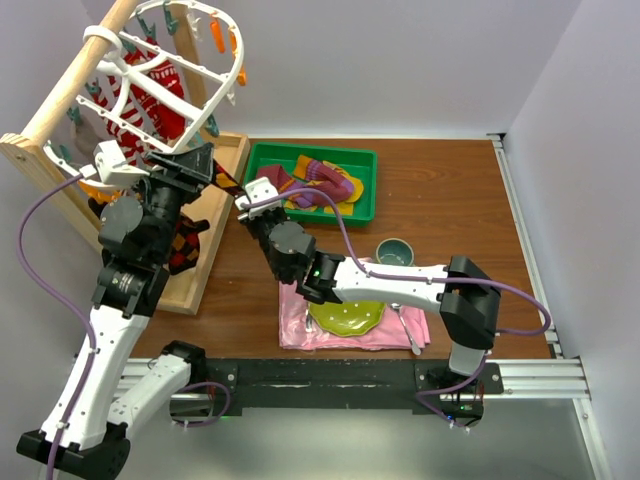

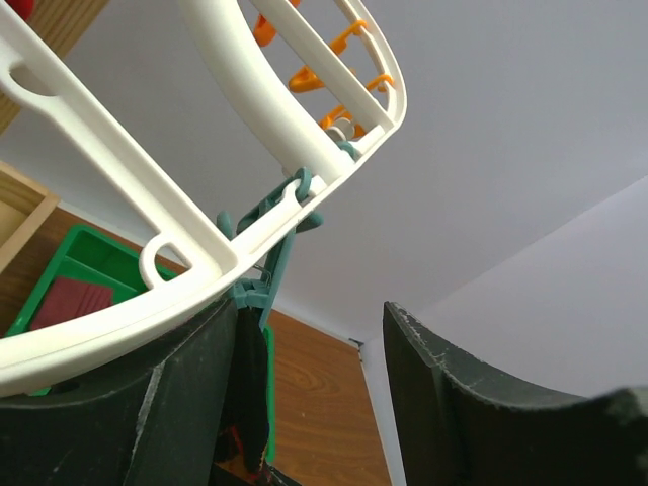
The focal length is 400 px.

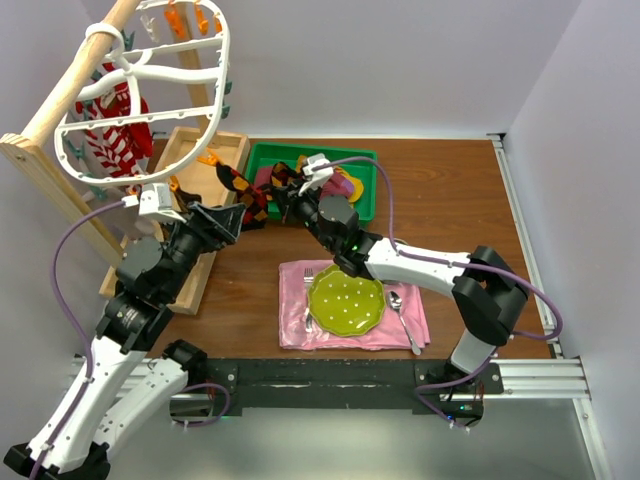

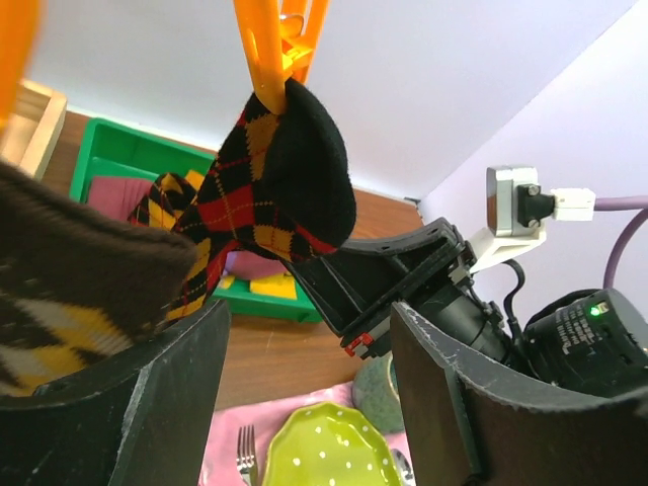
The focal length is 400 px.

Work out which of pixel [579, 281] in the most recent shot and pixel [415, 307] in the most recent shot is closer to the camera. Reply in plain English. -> Looking at pixel [579, 281] in the most recent shot and pixel [415, 307] in the most recent shot, what sits nearer the lens is pixel [415, 307] in the most recent shot.
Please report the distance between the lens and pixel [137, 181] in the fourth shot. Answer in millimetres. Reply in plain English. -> The camera is separated from pixel [137, 181] in the fourth shot by 516 millimeters.
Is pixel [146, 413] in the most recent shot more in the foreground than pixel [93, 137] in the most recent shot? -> Yes
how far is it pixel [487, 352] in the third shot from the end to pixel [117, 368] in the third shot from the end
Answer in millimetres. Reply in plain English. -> Taking depth into account, pixel [487, 352] in the third shot from the end and pixel [117, 368] in the third shot from the end are 949 millimeters apart.
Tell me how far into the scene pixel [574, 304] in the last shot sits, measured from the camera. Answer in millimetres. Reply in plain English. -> The depth of pixel [574, 304] in the last shot is 229 millimeters.
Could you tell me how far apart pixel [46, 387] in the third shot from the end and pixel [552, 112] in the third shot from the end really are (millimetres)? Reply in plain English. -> Pixel [46, 387] in the third shot from the end and pixel [552, 112] in the third shot from the end are 815 millimeters apart.
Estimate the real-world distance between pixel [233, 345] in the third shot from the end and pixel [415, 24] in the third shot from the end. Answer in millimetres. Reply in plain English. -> The segment joining pixel [233, 345] in the third shot from the end and pixel [415, 24] in the third shot from the end has a length of 560 millimeters.
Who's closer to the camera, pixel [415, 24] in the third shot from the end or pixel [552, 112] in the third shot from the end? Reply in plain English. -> Between pixel [415, 24] in the third shot from the end and pixel [552, 112] in the third shot from the end, the one closer to the camera is pixel [415, 24] in the third shot from the end.
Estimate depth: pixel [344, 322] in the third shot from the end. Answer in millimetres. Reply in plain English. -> The distance between the camera and pixel [344, 322] in the third shot from the end comes out to 1039 millimeters.
